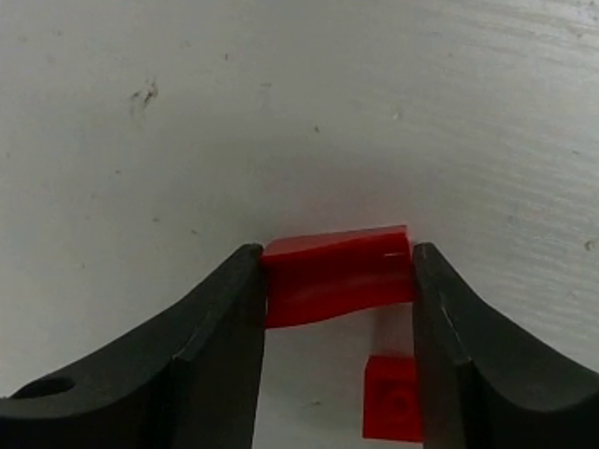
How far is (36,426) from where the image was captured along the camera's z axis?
48mm

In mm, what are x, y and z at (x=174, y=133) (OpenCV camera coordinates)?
(-30, -22, 162)

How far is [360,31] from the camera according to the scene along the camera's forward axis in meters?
0.15

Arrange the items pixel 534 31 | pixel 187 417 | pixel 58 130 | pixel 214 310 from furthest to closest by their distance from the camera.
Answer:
1. pixel 58 130
2. pixel 534 31
3. pixel 214 310
4. pixel 187 417

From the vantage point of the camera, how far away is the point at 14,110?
170 mm

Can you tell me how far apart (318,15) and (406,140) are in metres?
0.04

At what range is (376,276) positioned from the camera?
0.14 meters

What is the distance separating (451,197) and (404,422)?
5.2cm

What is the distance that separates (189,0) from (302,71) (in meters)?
0.03

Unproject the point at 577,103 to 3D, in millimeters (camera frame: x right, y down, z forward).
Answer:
(61, -27, 140)

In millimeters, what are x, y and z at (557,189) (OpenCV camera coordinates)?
(58, -8, 144)

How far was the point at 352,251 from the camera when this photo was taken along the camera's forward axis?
0.14m

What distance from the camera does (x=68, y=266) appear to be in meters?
0.17

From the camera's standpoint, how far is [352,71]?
0.492 ft

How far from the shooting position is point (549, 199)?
0.14m

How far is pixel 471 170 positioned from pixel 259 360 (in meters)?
0.06

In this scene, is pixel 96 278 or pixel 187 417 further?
pixel 96 278

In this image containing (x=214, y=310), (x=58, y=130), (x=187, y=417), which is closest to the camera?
(x=187, y=417)

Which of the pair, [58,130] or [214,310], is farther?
[58,130]

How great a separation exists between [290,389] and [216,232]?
4.2cm

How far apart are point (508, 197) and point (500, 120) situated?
0.02 meters

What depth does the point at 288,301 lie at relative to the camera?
0.14m

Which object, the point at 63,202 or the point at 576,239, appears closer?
the point at 576,239
